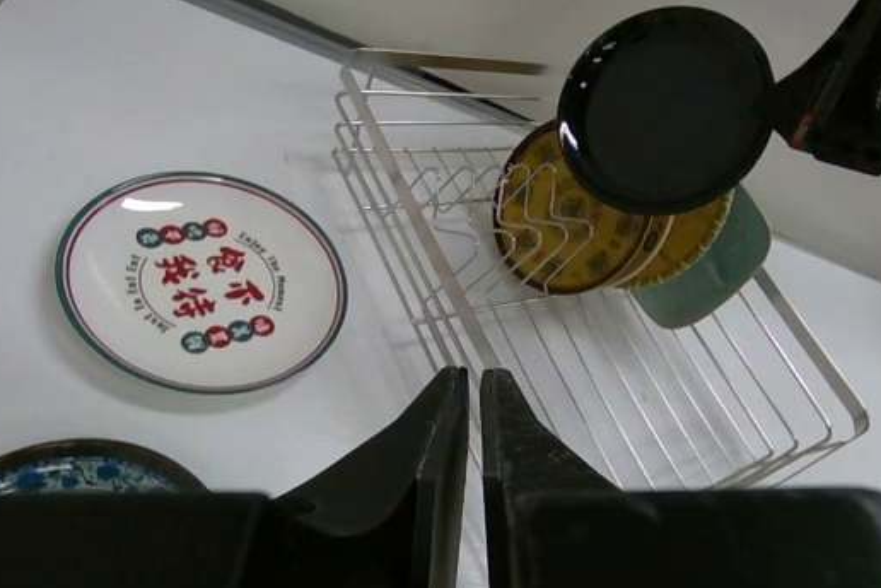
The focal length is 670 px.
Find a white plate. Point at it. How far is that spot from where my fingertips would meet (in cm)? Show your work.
Where the fingertips would meet: at (471, 379), depth ~ 14.9 cm
White plate: at (198, 281), depth ~ 44.0 cm
Ahead = object depth - fingertip depth = 44.0 - 14.9 = 29.1 cm
Right of the fingertips ~ -19.2 cm
Down from the fingertips ~ -3.3 cm
Straight-line distance = sqrt(ahead**2 + right**2 + down**2) = sqrt(29.1**2 + (-19.2)**2 + (-3.3)**2) = 35.0 cm
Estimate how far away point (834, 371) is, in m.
0.533
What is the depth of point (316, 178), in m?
0.546
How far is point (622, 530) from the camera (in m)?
0.033
